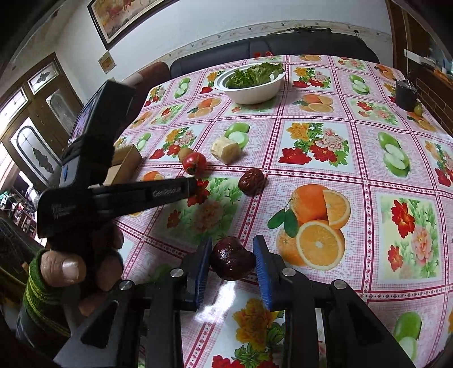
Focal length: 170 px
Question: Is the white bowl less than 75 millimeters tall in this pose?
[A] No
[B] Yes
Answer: [B] Yes

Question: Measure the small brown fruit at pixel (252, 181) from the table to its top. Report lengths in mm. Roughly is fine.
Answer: 15 millimeters

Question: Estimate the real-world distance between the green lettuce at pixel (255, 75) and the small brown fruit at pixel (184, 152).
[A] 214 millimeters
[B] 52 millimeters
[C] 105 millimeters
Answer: [A] 214 millimeters

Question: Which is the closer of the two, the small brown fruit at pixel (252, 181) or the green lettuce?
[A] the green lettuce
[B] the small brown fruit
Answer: [B] the small brown fruit

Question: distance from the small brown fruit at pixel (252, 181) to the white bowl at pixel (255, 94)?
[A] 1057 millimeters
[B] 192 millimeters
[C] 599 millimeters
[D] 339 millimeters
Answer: [B] 192 millimeters

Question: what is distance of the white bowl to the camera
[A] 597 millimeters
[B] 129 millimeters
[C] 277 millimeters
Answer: [C] 277 millimeters

